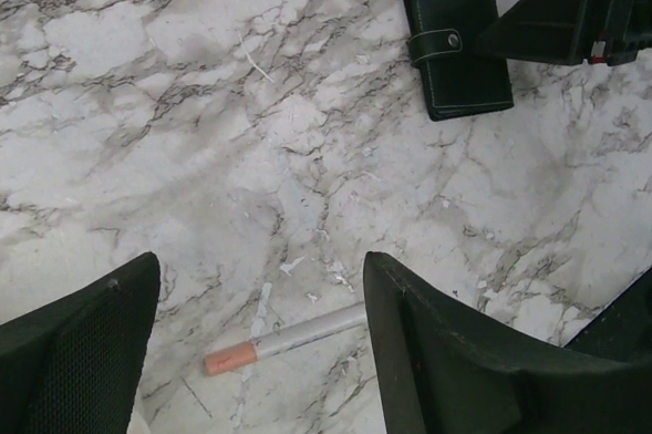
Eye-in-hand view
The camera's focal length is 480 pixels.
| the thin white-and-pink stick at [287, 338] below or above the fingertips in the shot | Below. |
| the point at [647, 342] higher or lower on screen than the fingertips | Lower. |
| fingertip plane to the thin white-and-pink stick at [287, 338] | 5 cm. |
